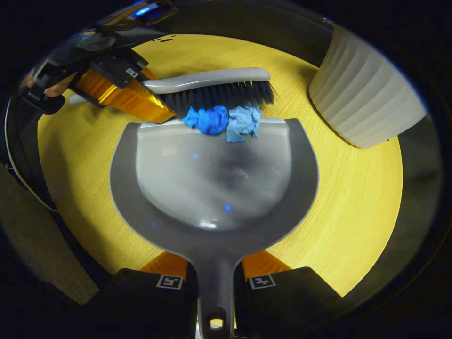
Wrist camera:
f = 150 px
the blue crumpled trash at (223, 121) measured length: 5.5 centimeters
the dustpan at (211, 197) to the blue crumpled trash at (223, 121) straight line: 10.0 centimeters
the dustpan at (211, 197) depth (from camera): 16.4 centimeters
